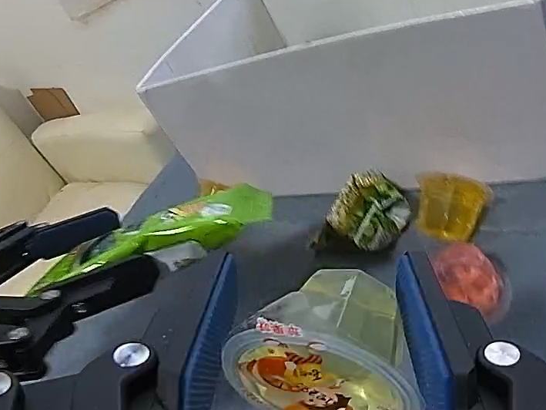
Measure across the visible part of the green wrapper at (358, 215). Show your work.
Real size ≈ 4.4 cm
Endpoints: (334, 203), (398, 236)
Size in the image = sqrt((398 - 334)^2 + (236 - 203)^2) = 72 px
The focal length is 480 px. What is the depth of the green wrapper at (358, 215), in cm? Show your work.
Depth = focal length * real size / size in the image = 480 * 4.4 / 72 = 29.3 cm
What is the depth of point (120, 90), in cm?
101.3
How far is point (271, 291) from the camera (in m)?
0.293
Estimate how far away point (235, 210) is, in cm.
20.0
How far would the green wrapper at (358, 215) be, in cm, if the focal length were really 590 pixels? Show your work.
Depth = focal length * real size / size in the image = 590 * 4.4 / 72 = 36.1 cm
